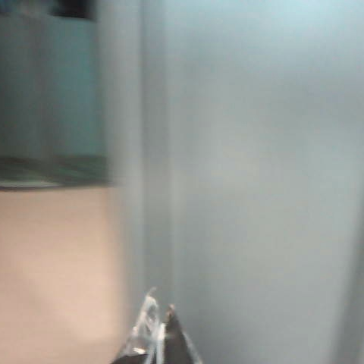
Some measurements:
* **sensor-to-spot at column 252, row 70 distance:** 9.8 inches
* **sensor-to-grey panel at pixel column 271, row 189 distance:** 11.4 inches
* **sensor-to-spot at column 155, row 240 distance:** 10.3 inches
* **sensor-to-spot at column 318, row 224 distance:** 12.6 inches
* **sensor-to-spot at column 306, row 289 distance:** 13.5 inches
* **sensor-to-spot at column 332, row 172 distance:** 12.0 inches
